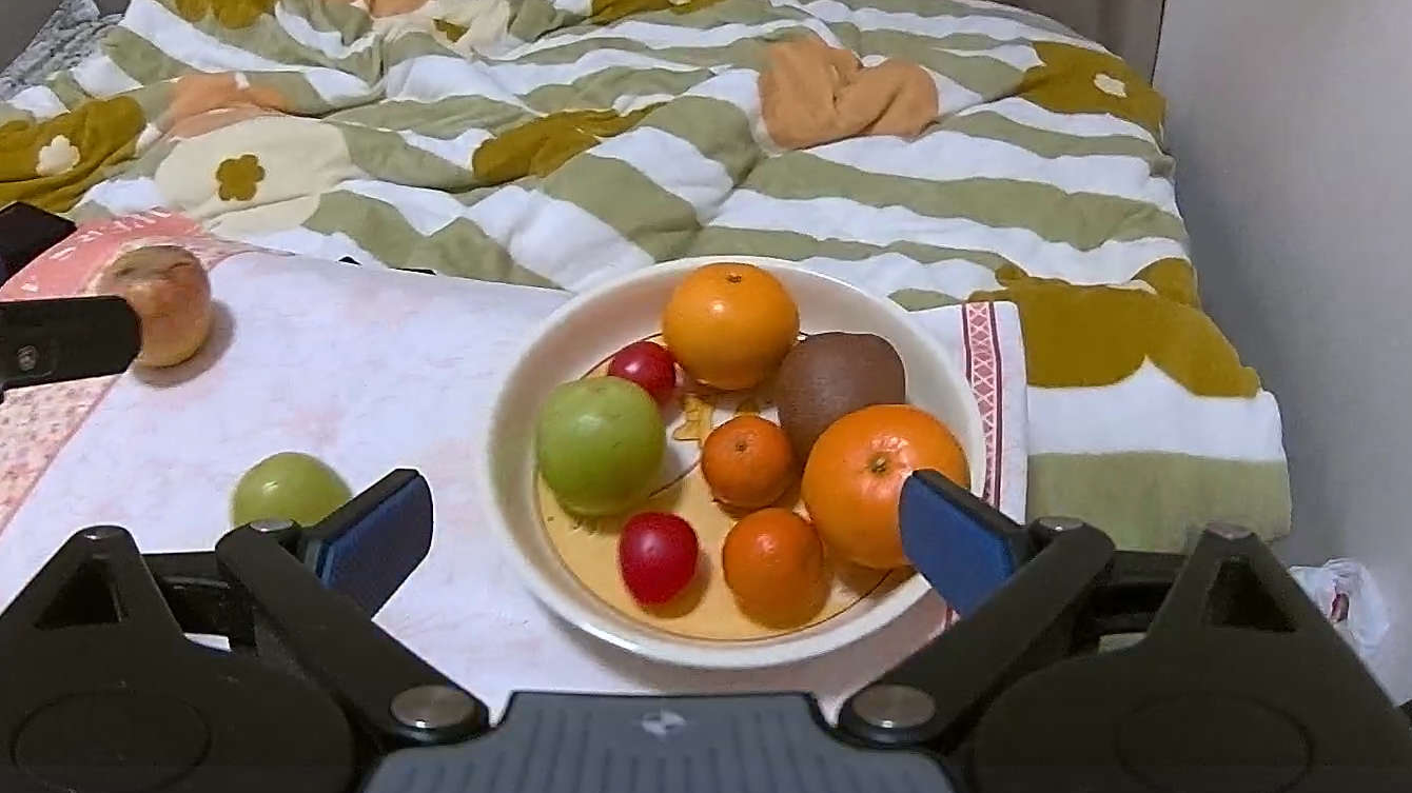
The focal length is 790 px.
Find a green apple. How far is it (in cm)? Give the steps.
Location: (600, 443)
Edges: (599, 376), (599, 519)
Span in the image = 519 − 376 = 143 px
Real span ≈ 5.4 cm
Distance = focal length × real span ÷ span in the image = 790 × 5.4 ÷ 143 = 29.8 cm
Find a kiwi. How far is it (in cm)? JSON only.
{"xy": [840, 378], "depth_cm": 30.2}
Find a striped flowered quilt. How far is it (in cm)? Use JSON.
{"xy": [650, 120], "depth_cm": 80.2}
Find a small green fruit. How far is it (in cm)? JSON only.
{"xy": [289, 489], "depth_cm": 26.9}
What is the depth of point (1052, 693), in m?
0.054
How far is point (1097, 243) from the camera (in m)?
0.671
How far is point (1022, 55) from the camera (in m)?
0.931
